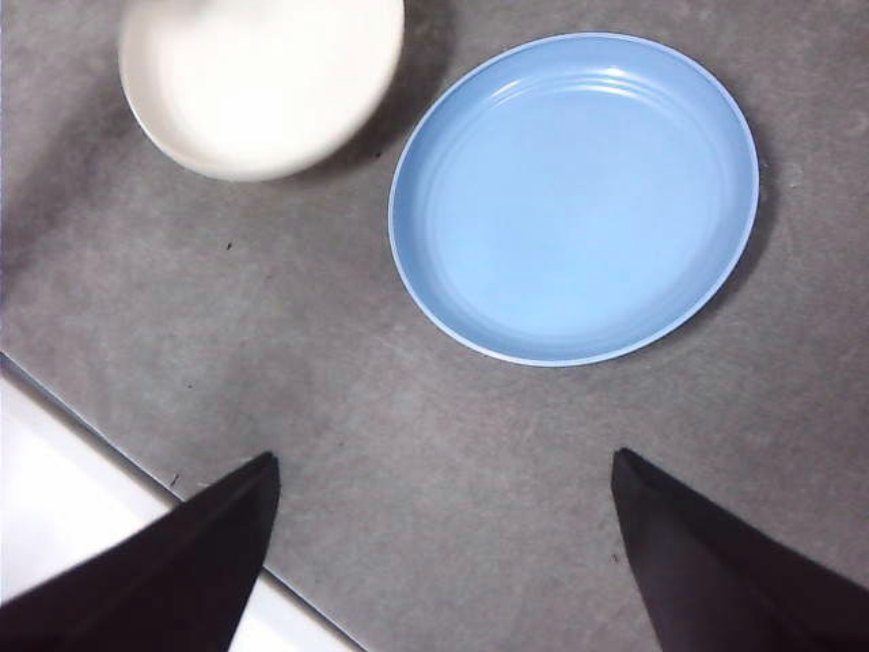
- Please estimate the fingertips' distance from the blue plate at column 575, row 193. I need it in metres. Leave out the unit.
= 0.263
